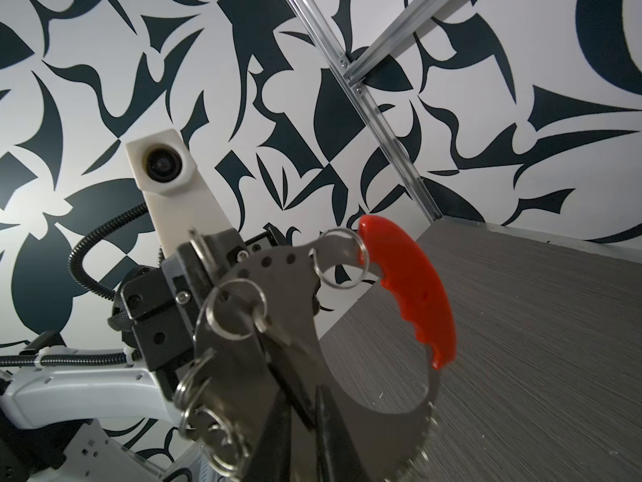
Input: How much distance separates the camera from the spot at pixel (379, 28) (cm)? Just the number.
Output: 49.6
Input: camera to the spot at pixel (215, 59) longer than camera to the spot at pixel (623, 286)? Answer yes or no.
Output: yes
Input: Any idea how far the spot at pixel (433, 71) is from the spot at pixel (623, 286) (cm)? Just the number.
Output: 39.4
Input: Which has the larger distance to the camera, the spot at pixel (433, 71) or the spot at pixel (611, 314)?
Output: spot at pixel (433, 71)
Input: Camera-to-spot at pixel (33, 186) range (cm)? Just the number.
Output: 51.7
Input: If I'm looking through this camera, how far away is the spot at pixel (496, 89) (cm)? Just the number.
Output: 41.4
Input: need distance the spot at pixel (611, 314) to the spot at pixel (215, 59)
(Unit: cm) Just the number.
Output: 77.3
